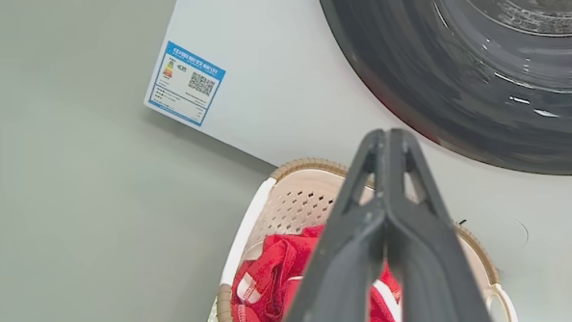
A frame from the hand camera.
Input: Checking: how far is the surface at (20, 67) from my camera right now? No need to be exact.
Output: 662 millimetres.
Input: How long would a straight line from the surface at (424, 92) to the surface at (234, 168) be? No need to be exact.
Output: 320 millimetres.
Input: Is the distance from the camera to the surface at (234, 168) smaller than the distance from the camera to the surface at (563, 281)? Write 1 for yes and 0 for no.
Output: 1
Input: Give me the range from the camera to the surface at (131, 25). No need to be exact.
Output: 778 millimetres.
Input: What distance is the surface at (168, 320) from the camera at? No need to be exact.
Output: 555 millimetres.
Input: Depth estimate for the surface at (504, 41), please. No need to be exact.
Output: 451 millimetres.
